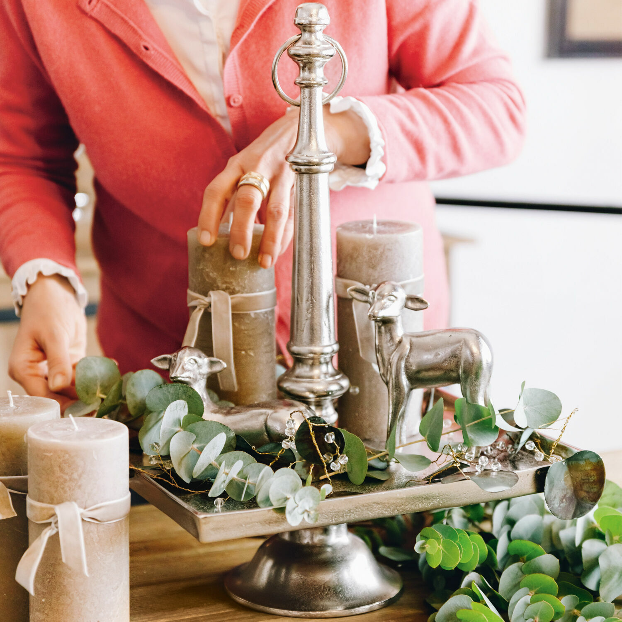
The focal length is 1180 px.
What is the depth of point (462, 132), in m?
1.185
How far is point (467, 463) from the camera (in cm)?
91.3
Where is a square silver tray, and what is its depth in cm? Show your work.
Position in the image: (338, 501)
Endpoints: (133, 489), (572, 451)
Apparent size = √((572 − 133)² + (489 − 451)²) = 441 px
Actual size ≈ 32.7 cm
Distance from the camera = focal length × actual size / apparent size = 1180 × 32.7 / 441 = 87.5 cm
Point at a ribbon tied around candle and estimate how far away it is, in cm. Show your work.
Position in the image: (66, 533)
Endpoints: (15, 573), (128, 492)
Apparent size = √((128 − 15)² + (573 − 492)²) = 139 px
Actual size ≈ 9.6 cm
Distance from the camera = focal length × actual size / apparent size = 1180 × 9.6 / 139 = 81.5 cm
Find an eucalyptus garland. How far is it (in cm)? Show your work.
Position in the image: (313, 443)
Endpoints: (71, 413), (593, 461)
Apparent size = √((593 − 71)² + (461 − 413)²) = 524 px
Actual size ≈ 40.1 cm
Distance from the camera = focal length × actual size / apparent size = 1180 × 40.1 / 524 = 90.3 cm
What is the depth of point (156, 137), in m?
1.221
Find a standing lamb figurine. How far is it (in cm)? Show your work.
Position in the image: (422, 352)
Endpoints: (348, 292), (487, 404)
Apparent size = √((487 − 348)² + (404 − 292)²) = 179 px
Actual size ≈ 14.0 cm
Distance from the camera = focal length × actual size / apparent size = 1180 × 14.0 / 179 = 92.3 cm
